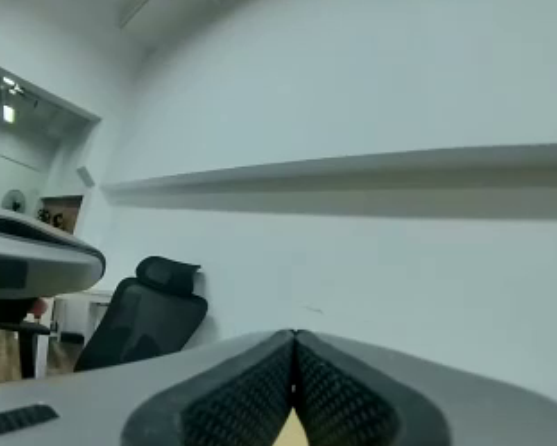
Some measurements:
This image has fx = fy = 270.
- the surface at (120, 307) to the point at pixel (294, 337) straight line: 1300 millimeters
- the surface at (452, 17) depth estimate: 645 millimeters
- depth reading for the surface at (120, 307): 1132 millimeters
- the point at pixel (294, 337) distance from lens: 105 millimeters
